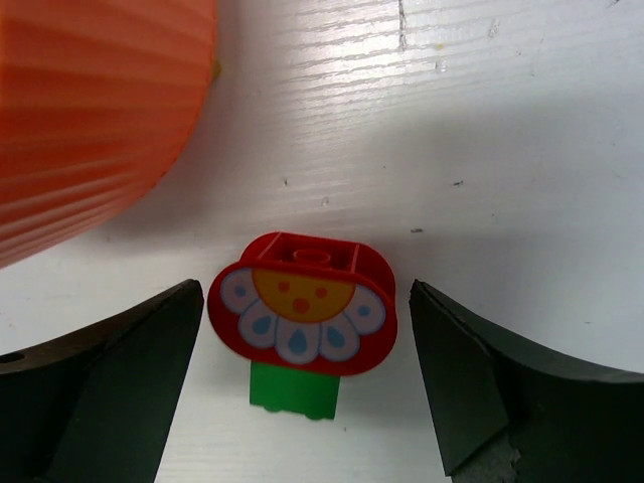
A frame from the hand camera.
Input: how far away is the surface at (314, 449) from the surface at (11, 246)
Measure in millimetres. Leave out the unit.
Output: 157
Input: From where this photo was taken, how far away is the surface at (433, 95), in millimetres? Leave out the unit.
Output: 131
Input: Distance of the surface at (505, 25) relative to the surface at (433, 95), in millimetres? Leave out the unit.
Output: 29
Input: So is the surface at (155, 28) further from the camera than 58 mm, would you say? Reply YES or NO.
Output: YES
